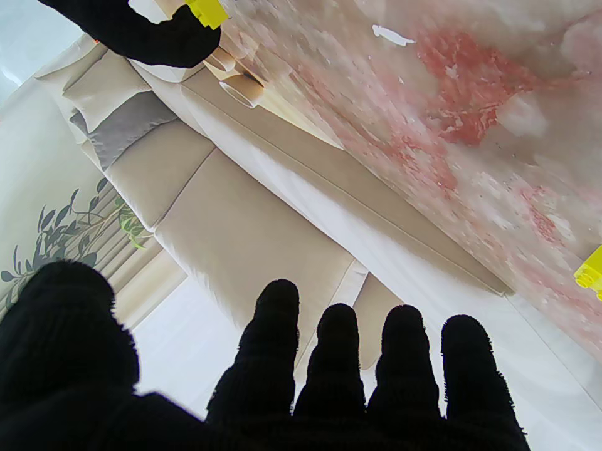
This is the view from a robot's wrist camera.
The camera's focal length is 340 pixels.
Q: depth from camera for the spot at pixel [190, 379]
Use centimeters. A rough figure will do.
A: approx. 58 cm
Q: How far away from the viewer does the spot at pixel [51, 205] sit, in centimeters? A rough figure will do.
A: approx. 76 cm
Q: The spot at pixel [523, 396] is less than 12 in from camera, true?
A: no
